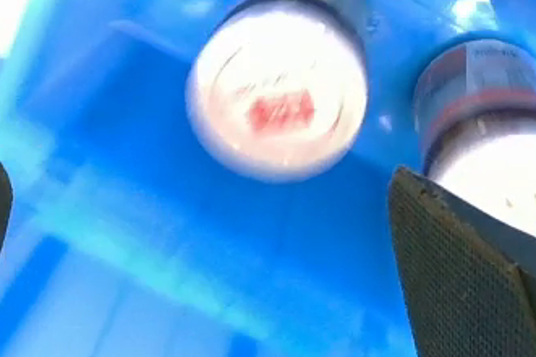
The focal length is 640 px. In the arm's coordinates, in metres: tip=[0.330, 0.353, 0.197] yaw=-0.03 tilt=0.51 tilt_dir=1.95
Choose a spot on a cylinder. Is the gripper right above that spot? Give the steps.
Cylinder: pixel (279, 78)
Going straight down, the gripper lands at: (256, 62)
Gap right in the picture ≈ 0.008 m
Gap up in the picture ≈ -0.005 m
Picture right, in the arm's axes = (cos(yaw), sin(yaw)) = (cos(-0.03), sin(-0.03)) = (1.000, -0.030)
Picture up, in the arm's axes = (-sin(yaw), cos(yaw)) = (0.030, 1.000)
Move = gap right × picture right + gap up × picture up = 0.008 × (1.000, -0.030) + (-0.005) × (0.030, 1.000) = (0.008, -0.005) m
Goal = tip + move = (0.330, 0.353) + (0.008, -0.005) = (0.338, 0.348) m
Distance to move = √(0.008² + (-0.005)²) = 0.009 m
Lined up (within 0.02 m)? 0.009 < 0.02, so yes
